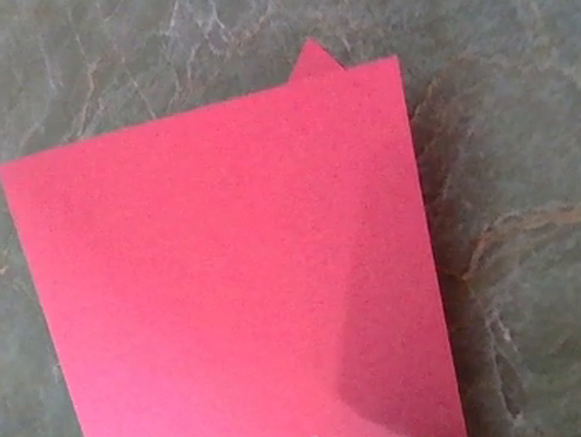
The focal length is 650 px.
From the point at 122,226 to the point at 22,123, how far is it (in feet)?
0.385

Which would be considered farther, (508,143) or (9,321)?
(9,321)

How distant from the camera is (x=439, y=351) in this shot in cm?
9.9

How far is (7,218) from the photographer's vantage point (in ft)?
0.795

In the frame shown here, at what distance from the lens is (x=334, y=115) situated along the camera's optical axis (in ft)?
0.329

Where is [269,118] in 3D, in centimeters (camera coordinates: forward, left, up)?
(10.6, 0.3, 1.6)

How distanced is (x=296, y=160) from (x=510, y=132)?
0.034 meters

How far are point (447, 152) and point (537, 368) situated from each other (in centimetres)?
3.6

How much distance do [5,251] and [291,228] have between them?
173 mm

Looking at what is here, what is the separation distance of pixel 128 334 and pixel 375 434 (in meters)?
0.055

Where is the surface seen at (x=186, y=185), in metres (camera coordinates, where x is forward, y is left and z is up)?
(0.117, 0.018, 0.006)

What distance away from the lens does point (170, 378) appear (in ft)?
0.424

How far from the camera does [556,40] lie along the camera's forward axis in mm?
86

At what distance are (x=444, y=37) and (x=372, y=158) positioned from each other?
0.073 feet

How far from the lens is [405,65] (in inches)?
4.16

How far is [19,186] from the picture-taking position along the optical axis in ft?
0.458

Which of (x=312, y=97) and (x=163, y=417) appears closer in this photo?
(x=312, y=97)

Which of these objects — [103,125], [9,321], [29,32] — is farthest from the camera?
[9,321]

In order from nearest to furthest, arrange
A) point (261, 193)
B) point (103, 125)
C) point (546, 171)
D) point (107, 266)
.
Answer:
point (546, 171) → point (261, 193) → point (107, 266) → point (103, 125)

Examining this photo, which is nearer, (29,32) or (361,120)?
(361,120)

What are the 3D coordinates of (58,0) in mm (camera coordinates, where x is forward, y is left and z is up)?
(197, 67, 63)

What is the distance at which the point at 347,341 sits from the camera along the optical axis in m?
0.107

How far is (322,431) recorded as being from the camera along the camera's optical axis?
112mm
